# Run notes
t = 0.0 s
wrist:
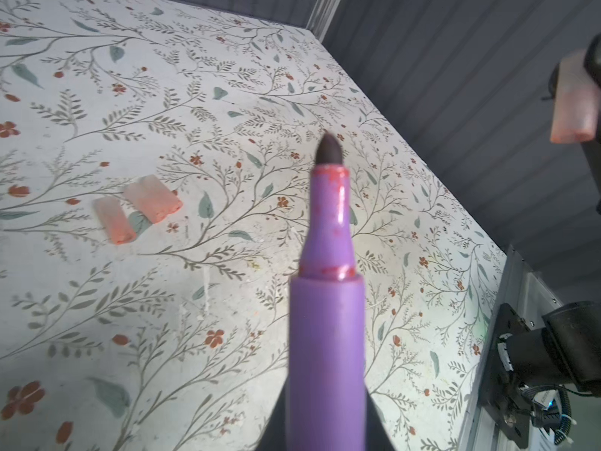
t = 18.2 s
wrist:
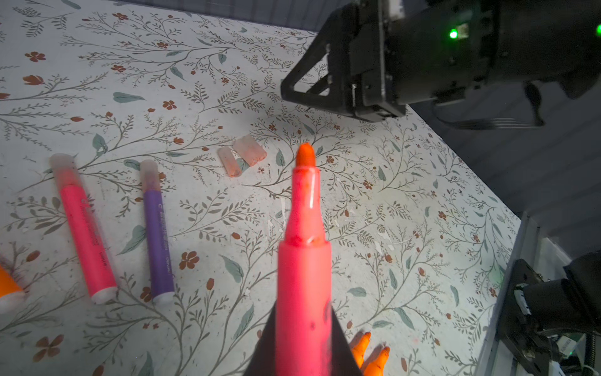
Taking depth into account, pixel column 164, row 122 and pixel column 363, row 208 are 29.3 centimeters apart.
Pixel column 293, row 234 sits 7.8 centimeters from the camera.
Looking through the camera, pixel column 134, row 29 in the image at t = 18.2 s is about 33.3 centimeters away.
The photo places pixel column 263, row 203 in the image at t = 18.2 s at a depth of 26.1 centimeters.
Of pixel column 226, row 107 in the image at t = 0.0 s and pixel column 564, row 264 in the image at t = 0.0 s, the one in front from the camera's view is pixel column 226, row 107 in the image at t = 0.0 s.
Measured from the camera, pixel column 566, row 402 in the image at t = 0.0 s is 33.7 centimeters away.
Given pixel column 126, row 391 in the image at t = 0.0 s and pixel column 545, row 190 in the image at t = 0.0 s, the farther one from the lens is pixel column 545, row 190 in the image at t = 0.0 s.
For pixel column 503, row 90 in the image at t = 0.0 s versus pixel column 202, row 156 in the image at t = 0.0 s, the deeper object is pixel column 503, row 90 in the image at t = 0.0 s.
